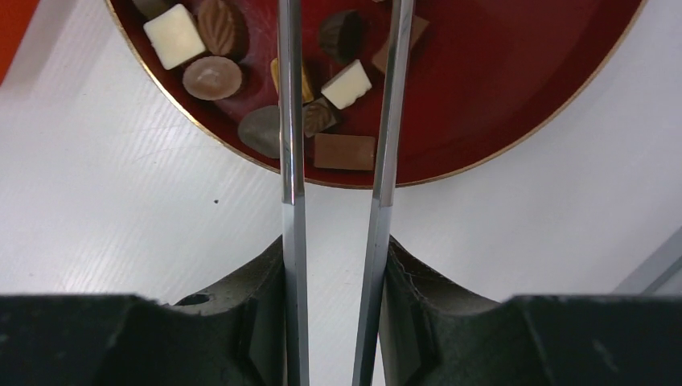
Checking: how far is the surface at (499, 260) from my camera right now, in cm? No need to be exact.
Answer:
approx. 25 centimetres
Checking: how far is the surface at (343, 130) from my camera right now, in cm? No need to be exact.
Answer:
approx. 22 centimetres
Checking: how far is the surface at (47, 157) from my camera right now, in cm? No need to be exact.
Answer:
approx. 24 centimetres
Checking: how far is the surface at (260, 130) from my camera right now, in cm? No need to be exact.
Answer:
approx. 21 centimetres
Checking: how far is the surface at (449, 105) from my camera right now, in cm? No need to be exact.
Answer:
approx. 22 centimetres
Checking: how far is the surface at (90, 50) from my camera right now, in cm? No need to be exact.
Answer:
approx. 22 centimetres
